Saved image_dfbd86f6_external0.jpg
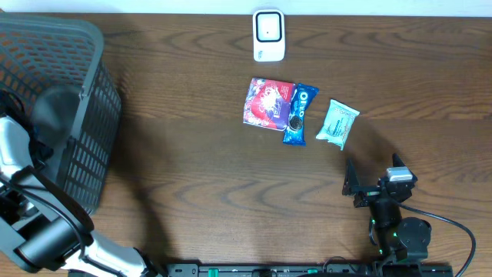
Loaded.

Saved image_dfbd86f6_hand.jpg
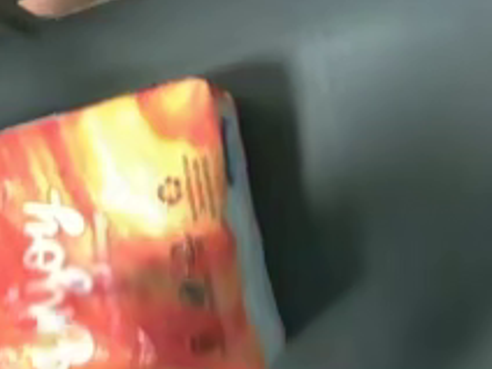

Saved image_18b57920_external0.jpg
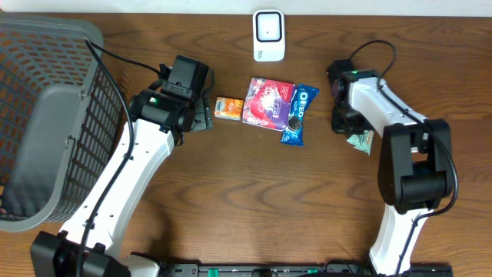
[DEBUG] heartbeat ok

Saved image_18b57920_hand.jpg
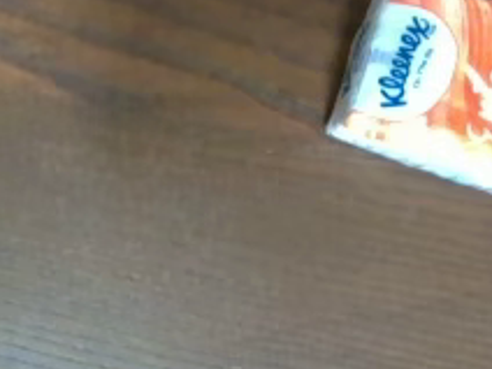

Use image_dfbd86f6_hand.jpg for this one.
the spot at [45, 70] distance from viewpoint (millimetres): 151
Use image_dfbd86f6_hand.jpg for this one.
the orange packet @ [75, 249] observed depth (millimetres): 127
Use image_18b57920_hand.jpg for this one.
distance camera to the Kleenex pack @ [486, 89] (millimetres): 255
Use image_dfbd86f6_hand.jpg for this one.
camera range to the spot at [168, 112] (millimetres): 127
